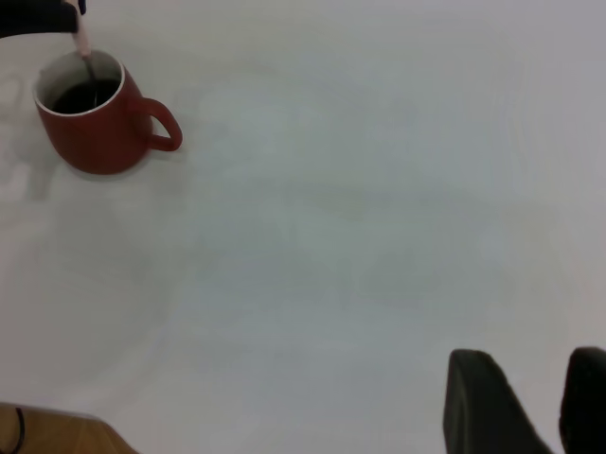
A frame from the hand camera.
Query: How wide is the cup near (95, 129) from the gripper's point of view in cm?
Result: About 9.4 centimetres.
Query: How far from the camera would you say the cup near (95, 129) is in cm?
Result: Roughly 51.7 centimetres from the viewpoint.
